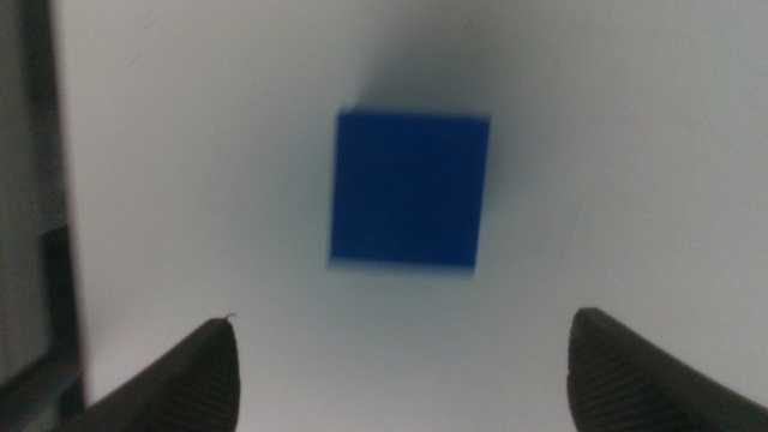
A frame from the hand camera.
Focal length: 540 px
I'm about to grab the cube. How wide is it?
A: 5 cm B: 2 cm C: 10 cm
A

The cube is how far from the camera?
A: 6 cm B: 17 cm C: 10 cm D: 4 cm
B

